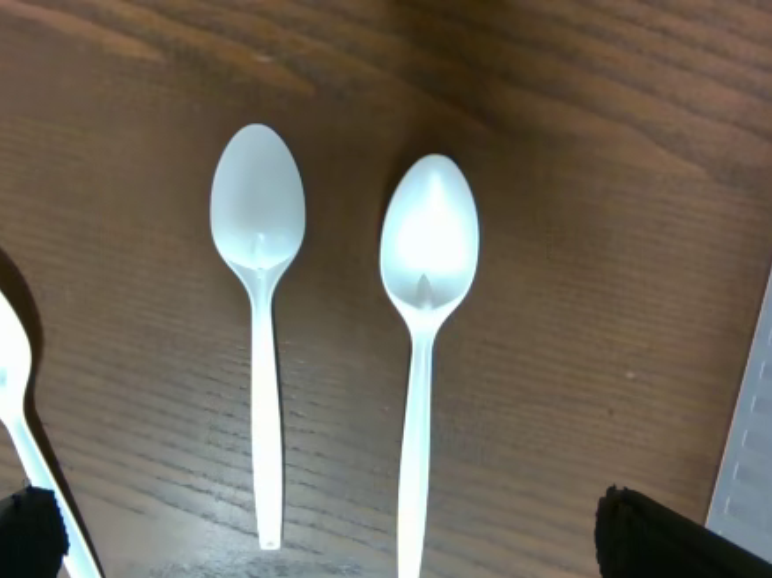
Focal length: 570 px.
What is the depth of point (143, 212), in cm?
23.1
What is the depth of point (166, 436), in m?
0.23
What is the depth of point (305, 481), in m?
0.23
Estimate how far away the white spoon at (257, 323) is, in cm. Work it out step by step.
True span ~ 16.4 cm
Endpoints: (257, 125), (257, 533)
Span in pixels = 533 - 125 = 408 px
Depth = focal length * true span / span in pixels = 570 * 16.4 / 408 = 22.9 cm
